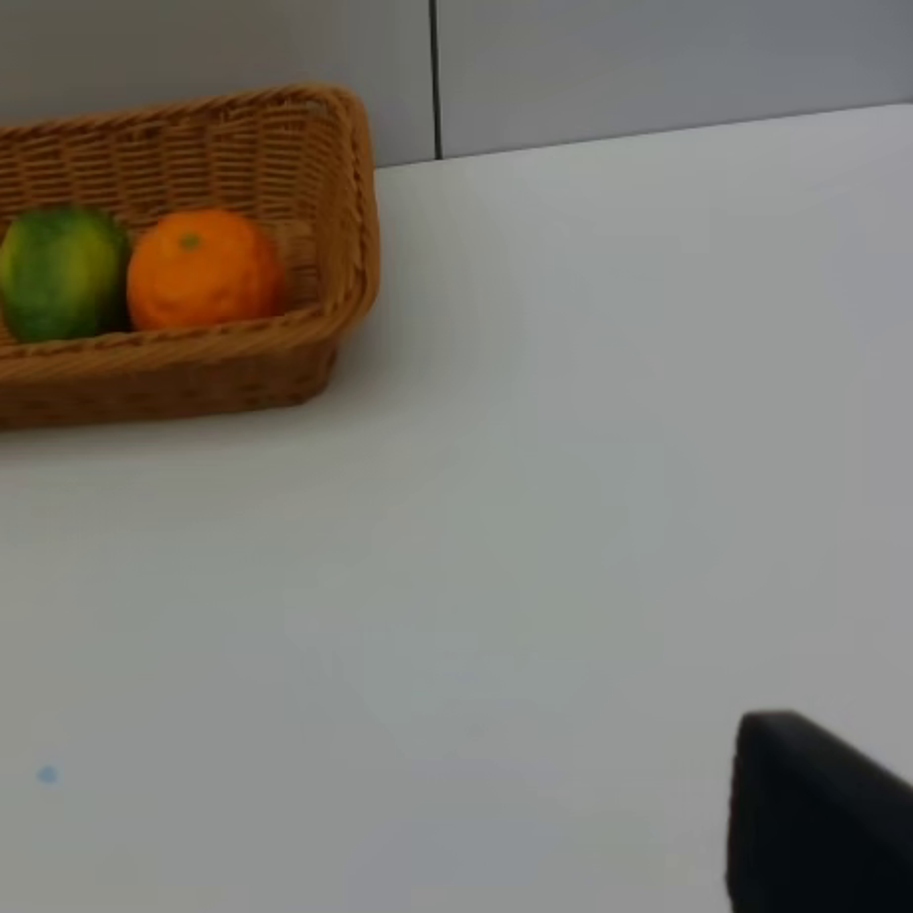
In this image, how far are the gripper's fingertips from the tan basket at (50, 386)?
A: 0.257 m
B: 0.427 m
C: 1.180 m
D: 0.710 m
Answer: B
